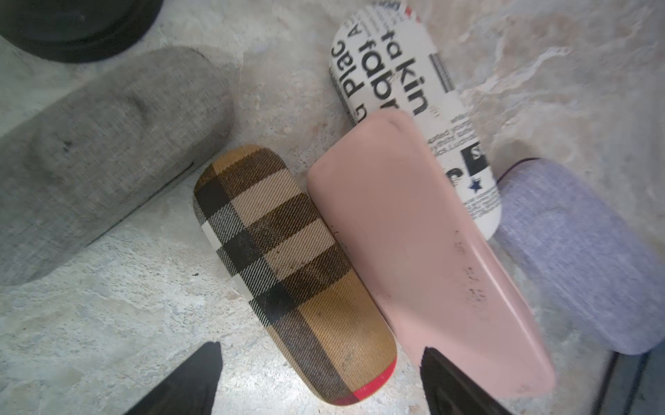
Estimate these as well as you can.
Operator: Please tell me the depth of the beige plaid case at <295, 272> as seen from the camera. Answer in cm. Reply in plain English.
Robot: In camera coordinates, the beige plaid case at <295, 272> has a depth of 12.7cm.
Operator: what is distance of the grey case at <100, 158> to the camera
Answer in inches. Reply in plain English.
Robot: Along the camera's viewing axis, the grey case at <100, 158> is 4.7in out.
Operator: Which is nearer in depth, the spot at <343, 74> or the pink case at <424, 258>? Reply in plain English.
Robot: For the spot at <343, 74> versus the pink case at <424, 258>, closer to the camera is the pink case at <424, 258>.
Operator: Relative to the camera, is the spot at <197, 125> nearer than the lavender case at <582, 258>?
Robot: yep
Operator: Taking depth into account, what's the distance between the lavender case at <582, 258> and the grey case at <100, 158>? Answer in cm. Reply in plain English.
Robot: distance from the lavender case at <582, 258> to the grey case at <100, 158> is roughly 30.0cm
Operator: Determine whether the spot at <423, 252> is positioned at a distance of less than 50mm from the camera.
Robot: nope
